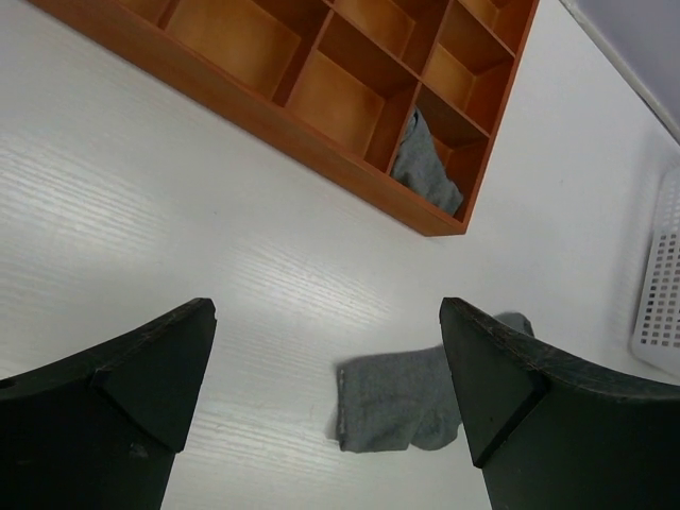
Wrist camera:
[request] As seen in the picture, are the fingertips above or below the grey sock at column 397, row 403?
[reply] above
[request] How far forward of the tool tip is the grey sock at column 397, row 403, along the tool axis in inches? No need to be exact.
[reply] 2 inches
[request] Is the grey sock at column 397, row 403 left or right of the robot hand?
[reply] right
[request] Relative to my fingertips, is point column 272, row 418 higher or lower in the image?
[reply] lower
